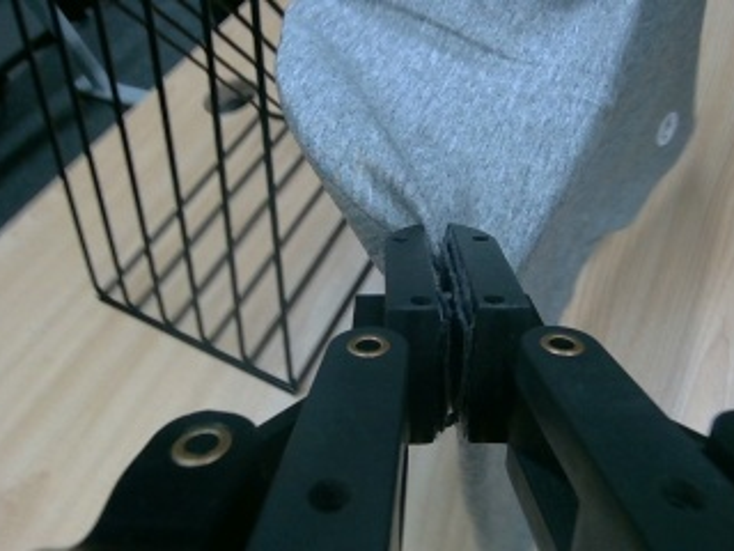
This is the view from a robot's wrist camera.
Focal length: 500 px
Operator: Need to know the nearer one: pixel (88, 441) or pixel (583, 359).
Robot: pixel (583, 359)
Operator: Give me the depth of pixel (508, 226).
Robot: about 12.8 cm
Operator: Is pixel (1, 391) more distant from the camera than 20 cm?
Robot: yep
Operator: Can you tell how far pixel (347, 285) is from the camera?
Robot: about 30.5 cm
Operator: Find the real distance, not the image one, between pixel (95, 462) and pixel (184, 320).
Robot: about 8.9 cm
